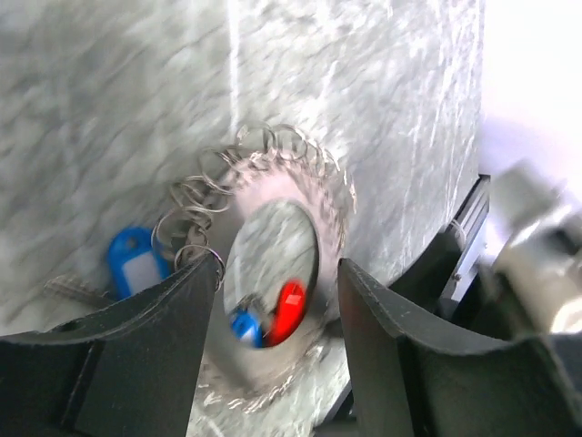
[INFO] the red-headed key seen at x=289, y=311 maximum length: 0.042 m
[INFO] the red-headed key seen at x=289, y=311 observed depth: 0.230 m
